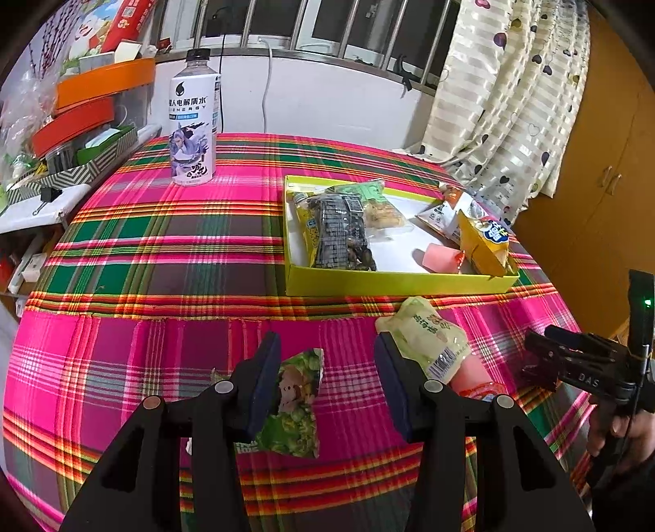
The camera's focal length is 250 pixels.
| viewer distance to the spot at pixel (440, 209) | 11.5 inches. |
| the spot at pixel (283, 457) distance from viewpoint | 4.6 inches. |
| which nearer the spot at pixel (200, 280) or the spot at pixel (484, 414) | The spot at pixel (484, 414). |
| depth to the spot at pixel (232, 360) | 6.0 inches. |
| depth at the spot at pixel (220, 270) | 8.0 inches. |
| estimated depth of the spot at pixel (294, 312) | 7.5 inches. |
